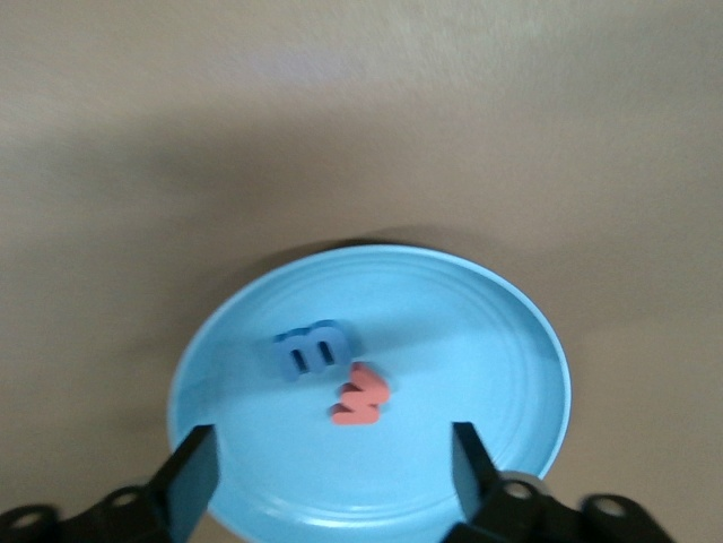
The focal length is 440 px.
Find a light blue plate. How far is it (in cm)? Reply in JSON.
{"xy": [463, 347], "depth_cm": 22.5}
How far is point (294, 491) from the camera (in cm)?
25.0
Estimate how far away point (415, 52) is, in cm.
17.5
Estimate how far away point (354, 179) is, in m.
0.193
